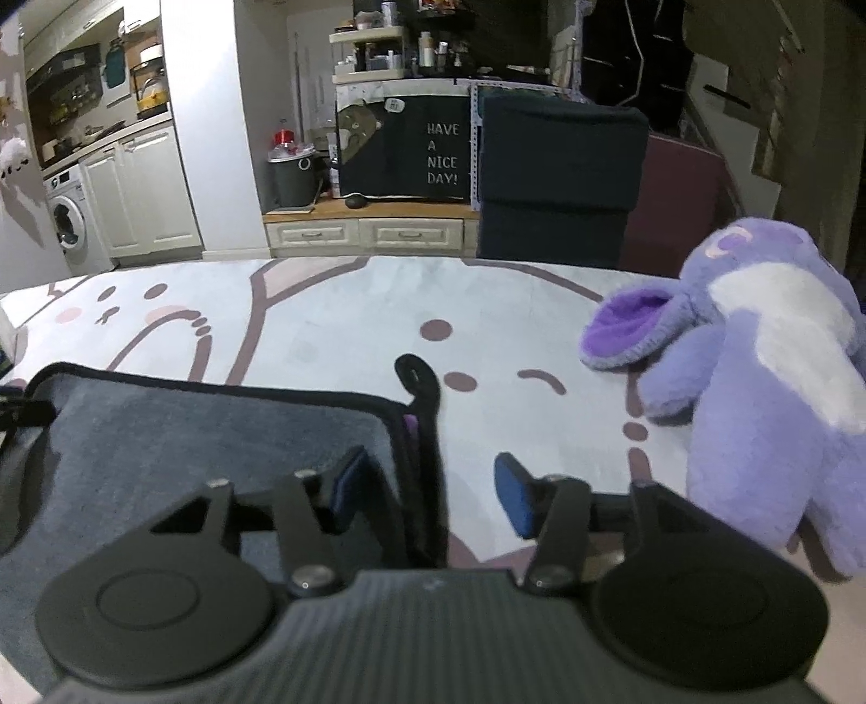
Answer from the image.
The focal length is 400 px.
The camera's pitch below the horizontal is 40 deg.
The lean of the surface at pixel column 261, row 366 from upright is 90 deg.
